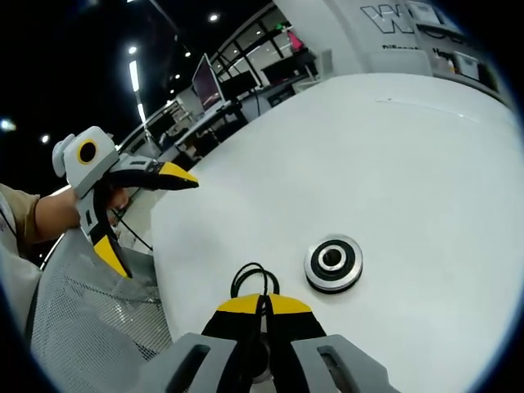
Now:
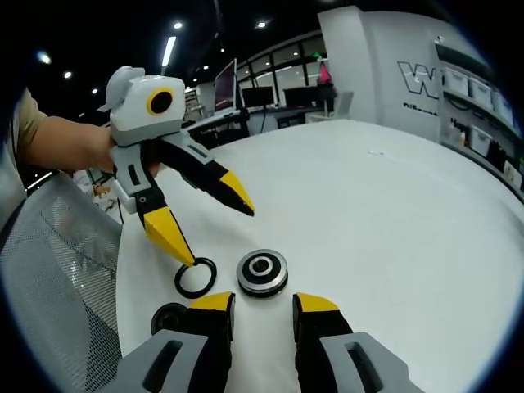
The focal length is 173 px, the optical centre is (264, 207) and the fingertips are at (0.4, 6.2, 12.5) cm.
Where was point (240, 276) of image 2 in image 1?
[309, 272]
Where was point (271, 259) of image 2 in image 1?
[343, 248]
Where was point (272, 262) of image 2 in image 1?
[344, 252]
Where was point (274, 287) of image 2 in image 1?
[351, 281]
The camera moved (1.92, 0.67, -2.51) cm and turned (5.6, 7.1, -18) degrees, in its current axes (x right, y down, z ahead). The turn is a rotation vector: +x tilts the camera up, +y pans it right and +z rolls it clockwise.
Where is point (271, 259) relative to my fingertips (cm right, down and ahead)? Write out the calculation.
In image 1: (343, 248)
Lens distortion: too large to triangulate
Estimated depth ≈ 14.0 cm
Right of the camera ≈ 0.6 cm
Down from the camera ≈ 4.4 cm
From the fingertips = (right, down, depth) − fingertips = (0.6, 4.4, 14.0) − (0.4, 6.2, 12.5) = (0.2, -1.8, 1.5) cm
Would closing now pinch that exact spot? no
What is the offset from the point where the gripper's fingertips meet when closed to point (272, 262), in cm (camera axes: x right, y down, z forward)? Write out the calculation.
In image 1: (344, 252)
Lens distortion: too large to triangulate
Estimated depth ≈ 13.7 cm
Right of the camera ≈ 0.7 cm
Down from the camera ≈ 4.5 cm
From the fingertips = (right, down, depth) − fingertips = (0.7, 4.5, 13.7) − (0.4, 6.2, 12.5) = (0.3, -1.7, 1.2) cm
Would closing now pinch that exact spot? maybe
